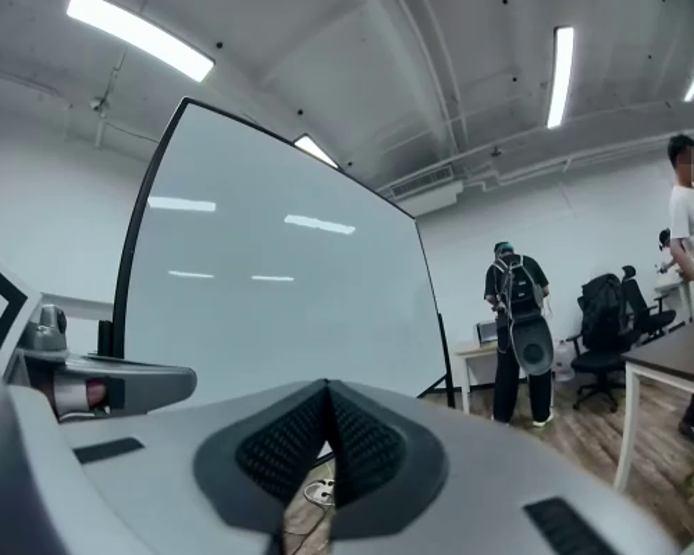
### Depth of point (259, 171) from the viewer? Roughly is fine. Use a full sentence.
The camera is separated from point (259, 171) by 0.5 meters.

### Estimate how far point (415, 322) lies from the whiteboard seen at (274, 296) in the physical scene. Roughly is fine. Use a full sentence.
In the real scene, the whiteboard seen at (274, 296) and point (415, 322) are separated by 0.6 meters, point to point.

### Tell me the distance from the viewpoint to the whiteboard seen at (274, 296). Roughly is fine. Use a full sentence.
The z-distance from the camera to the whiteboard seen at (274, 296) is 0.4 meters.

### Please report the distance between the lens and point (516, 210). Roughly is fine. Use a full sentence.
Point (516, 210) lies at roughly 2.7 meters from the camera.

